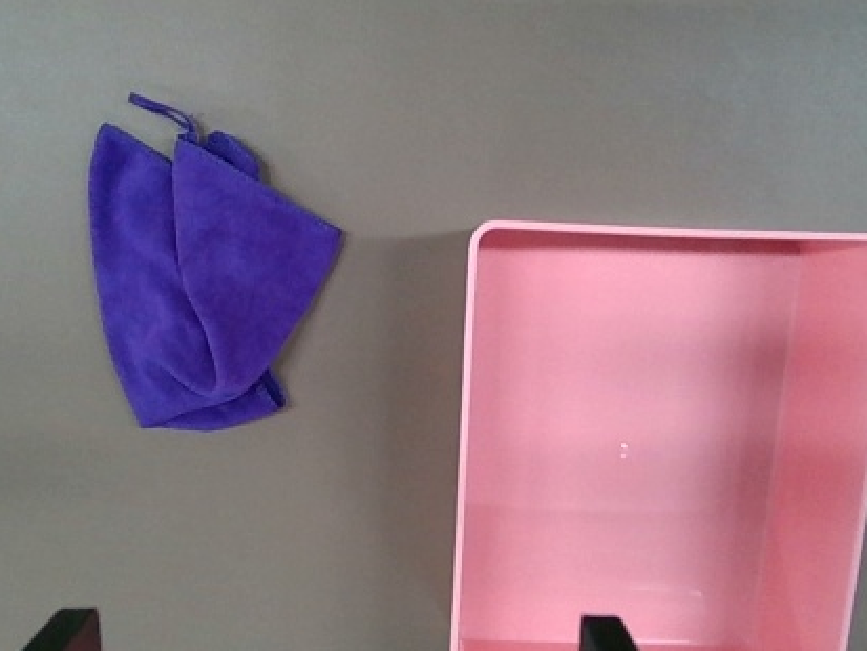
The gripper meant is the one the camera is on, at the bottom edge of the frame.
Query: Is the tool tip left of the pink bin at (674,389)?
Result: yes
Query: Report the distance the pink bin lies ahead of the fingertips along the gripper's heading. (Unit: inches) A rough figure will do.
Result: 15
